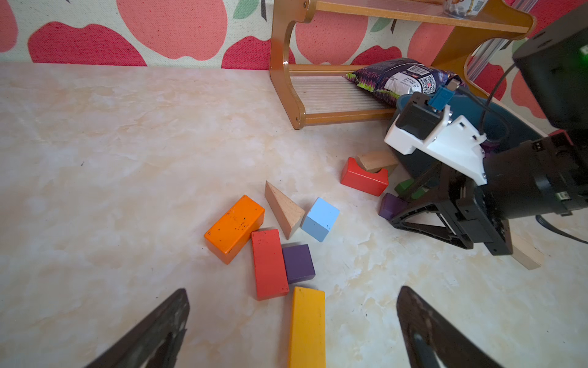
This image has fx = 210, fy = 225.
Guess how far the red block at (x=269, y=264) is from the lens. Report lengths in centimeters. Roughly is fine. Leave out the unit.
20
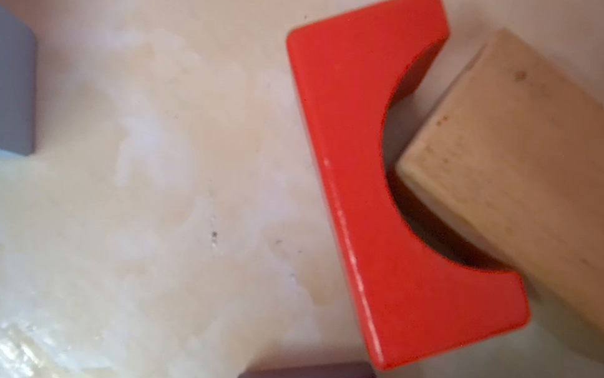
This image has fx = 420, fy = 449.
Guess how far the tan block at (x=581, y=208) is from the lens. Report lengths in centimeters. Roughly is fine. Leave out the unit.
7
